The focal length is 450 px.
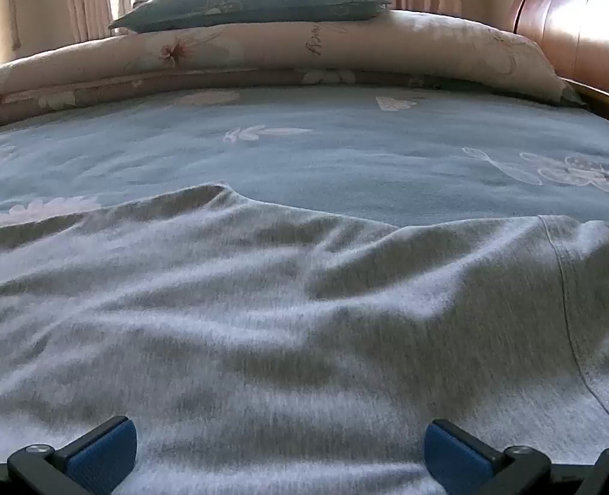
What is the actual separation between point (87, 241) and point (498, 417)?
0.273 m

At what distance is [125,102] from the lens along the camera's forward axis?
3.069 ft

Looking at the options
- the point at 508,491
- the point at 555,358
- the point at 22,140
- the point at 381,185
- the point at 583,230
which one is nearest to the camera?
the point at 508,491

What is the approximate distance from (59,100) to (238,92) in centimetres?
54.7

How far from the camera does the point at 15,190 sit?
0.447m

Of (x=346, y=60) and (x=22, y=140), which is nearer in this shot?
(x=22, y=140)

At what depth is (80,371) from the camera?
16.9cm

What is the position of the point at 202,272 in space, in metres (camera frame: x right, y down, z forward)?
(-0.055, 0.013, 0.238)

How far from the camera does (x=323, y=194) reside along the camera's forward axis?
0.347m

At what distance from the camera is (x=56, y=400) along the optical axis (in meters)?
0.155

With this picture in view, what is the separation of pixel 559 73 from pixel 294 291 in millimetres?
1207

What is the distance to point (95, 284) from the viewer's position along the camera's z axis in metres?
0.238

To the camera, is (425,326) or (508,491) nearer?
(508,491)

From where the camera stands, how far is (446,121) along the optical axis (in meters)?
0.600

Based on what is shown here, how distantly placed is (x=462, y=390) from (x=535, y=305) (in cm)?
5.4

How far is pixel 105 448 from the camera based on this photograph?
0.100 m

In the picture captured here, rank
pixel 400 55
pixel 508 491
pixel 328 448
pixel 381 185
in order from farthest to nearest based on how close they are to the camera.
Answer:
pixel 400 55 → pixel 381 185 → pixel 328 448 → pixel 508 491

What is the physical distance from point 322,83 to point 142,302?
862 mm

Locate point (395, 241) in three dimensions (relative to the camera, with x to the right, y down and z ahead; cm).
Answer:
(4.8, -0.4, 23.6)

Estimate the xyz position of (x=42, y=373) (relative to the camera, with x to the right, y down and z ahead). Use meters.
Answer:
(-0.117, 0.052, 0.169)

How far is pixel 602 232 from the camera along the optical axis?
0.191m

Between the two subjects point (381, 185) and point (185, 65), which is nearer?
point (381, 185)

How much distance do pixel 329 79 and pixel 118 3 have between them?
2038mm
